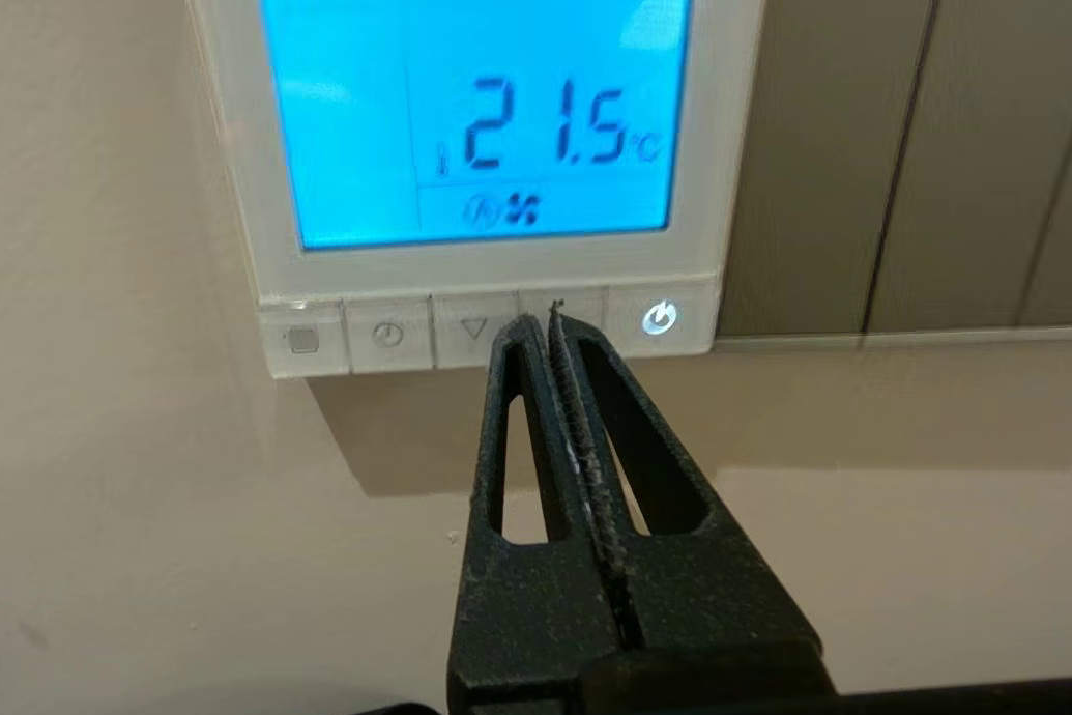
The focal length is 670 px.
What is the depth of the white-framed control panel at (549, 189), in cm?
11.0
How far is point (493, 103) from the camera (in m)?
0.102
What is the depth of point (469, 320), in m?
0.120
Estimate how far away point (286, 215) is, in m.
0.110
